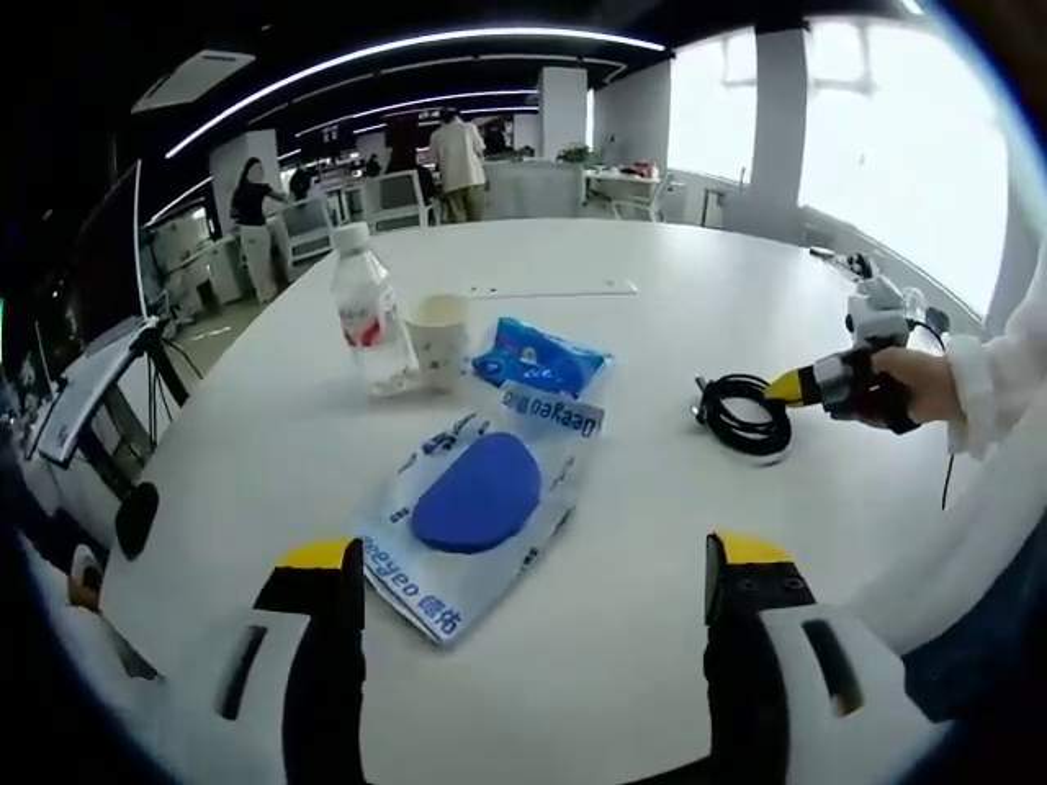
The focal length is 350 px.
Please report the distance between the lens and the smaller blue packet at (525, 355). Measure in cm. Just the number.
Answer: 36.9
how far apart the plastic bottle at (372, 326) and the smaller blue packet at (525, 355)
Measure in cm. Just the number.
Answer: 16.3
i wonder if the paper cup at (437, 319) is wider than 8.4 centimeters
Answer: no
